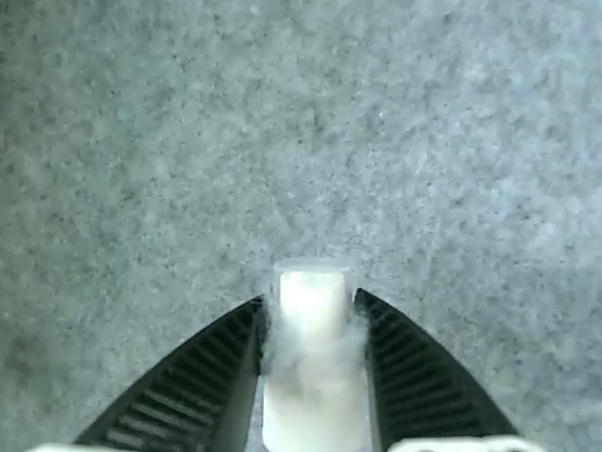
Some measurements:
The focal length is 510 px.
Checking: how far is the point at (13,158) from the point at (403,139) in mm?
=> 140 millimeters
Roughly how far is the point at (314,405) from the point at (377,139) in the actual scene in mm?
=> 74 millimeters
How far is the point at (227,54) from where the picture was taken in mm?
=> 153 millimeters
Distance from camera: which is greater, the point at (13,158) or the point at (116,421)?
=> The point at (13,158)
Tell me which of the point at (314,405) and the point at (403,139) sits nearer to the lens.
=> The point at (314,405)
